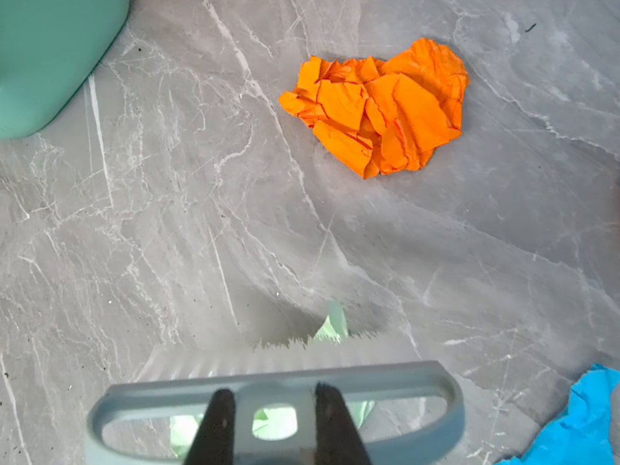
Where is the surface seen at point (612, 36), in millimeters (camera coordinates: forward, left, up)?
(304, -208, 128)

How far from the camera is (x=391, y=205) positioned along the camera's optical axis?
291mm

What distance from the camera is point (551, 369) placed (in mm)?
259

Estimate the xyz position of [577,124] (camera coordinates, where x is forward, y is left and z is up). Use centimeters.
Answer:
(29.1, -17.1, 6.8)

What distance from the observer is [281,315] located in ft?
0.924

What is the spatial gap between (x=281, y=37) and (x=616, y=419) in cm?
30.5

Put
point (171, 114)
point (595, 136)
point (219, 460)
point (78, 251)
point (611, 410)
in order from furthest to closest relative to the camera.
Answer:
point (171, 114)
point (78, 251)
point (595, 136)
point (611, 410)
point (219, 460)

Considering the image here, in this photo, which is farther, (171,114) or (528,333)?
(171,114)

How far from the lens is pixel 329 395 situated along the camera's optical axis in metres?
0.091

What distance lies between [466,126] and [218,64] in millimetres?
193

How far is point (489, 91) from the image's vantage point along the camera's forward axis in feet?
0.997

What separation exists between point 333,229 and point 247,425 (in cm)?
21.1

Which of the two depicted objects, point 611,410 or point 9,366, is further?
point 9,366

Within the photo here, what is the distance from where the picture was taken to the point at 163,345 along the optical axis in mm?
285

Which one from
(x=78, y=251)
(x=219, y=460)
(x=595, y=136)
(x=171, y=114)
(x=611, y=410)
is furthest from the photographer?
(x=171, y=114)

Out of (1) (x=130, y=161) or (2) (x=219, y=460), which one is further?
(1) (x=130, y=161)

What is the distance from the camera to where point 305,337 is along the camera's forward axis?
0.909 ft

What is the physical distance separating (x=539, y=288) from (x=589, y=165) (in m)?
0.082

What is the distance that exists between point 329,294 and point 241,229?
7.2 cm

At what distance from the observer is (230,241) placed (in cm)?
29.7

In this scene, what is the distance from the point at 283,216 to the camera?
298mm

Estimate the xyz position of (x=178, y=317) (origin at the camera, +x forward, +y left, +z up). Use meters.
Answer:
(0.288, 0.087, -0.049)

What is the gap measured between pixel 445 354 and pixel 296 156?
0.148 m
